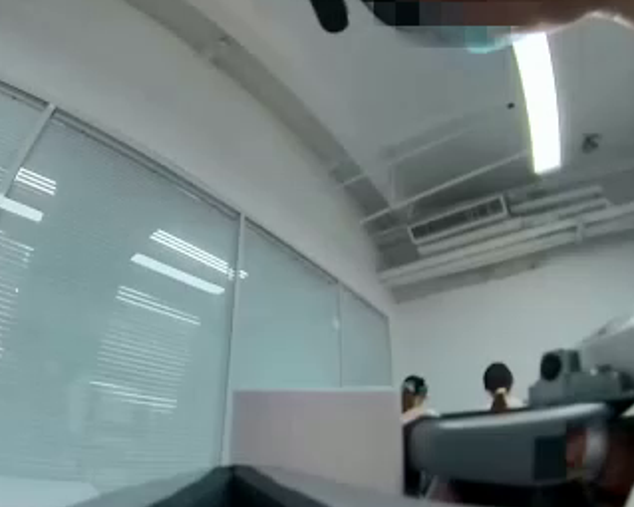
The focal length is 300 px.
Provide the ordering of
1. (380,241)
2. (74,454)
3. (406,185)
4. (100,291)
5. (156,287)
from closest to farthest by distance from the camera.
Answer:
1. (74,454)
2. (100,291)
3. (156,287)
4. (406,185)
5. (380,241)

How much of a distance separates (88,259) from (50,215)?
9.41 inches

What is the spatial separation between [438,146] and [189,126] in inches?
90.55

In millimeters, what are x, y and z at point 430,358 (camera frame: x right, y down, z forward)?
(1334, 1132, 3384)

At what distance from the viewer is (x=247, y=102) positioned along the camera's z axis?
245.3 centimetres

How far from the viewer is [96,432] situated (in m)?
0.73

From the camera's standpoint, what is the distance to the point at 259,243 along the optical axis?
1954 mm

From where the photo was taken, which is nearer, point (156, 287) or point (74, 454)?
point (74, 454)

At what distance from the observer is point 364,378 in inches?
105.05

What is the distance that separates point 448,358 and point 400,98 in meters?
2.63

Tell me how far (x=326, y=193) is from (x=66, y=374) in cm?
273.1

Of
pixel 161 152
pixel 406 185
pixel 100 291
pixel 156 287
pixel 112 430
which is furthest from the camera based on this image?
pixel 406 185

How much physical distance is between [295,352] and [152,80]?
1980 mm

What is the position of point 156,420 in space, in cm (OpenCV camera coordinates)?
(-62.3, 67.2, 96.0)

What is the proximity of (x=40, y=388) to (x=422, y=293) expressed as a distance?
12.661 ft

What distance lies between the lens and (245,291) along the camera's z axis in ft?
5.57

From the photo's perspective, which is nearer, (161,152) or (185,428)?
(185,428)

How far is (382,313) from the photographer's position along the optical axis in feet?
11.21

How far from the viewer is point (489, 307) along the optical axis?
135.06 inches

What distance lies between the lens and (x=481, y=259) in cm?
326.3

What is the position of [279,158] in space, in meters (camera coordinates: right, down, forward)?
(-0.286, -0.800, 2.545)

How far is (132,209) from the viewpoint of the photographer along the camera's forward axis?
123.0cm

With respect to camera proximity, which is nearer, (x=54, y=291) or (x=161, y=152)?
(x=54, y=291)
